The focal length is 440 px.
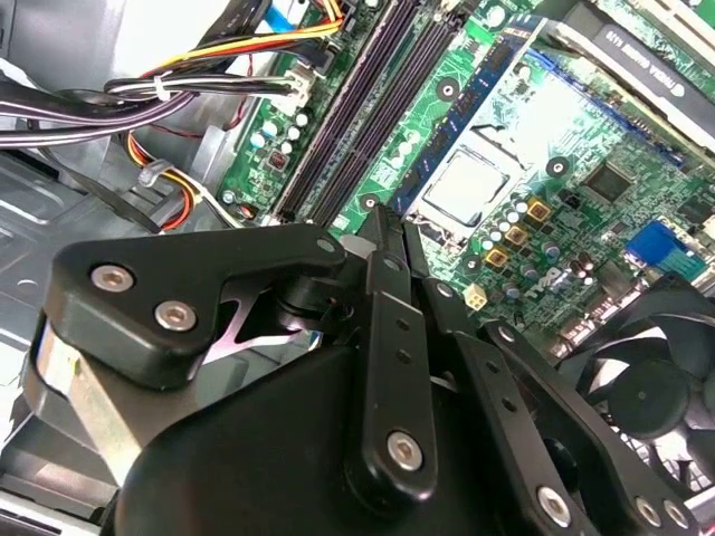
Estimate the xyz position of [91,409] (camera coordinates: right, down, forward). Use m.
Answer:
(-0.044, 0.024, 0.072)

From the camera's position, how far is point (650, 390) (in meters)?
0.193

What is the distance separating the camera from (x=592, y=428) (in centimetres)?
9.8

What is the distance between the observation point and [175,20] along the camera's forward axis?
236 millimetres

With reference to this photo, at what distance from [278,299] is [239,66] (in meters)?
0.174

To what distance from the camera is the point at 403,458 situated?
0.209ft

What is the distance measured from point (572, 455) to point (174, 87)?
0.189 meters

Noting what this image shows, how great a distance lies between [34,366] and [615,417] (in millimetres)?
223

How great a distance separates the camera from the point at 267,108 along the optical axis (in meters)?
0.236

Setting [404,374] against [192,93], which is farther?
[192,93]

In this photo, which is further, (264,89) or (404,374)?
(264,89)

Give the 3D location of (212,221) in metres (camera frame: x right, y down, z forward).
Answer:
(-0.094, -0.028, 0.290)

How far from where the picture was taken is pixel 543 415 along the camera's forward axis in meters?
0.106

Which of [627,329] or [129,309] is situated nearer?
[129,309]

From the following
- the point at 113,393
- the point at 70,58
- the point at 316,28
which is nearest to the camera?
the point at 113,393

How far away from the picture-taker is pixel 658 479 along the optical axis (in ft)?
0.299

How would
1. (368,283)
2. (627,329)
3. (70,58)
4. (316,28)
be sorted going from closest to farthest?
(368,283)
(316,28)
(627,329)
(70,58)

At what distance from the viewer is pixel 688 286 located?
200 mm

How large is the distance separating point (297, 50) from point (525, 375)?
0.155 metres

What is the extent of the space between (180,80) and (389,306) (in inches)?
5.59

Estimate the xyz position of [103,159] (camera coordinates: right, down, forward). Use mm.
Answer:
(-125, -52, 216)

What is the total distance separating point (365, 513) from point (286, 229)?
7.2cm

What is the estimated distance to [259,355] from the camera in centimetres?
34.5
